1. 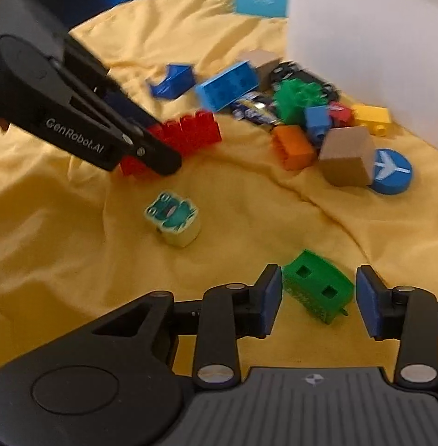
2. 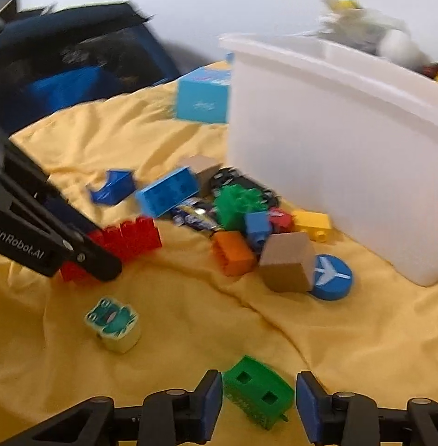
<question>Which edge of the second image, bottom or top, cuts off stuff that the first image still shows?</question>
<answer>bottom</answer>
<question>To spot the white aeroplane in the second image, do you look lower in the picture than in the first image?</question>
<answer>yes</answer>
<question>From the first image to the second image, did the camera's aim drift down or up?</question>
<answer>up</answer>
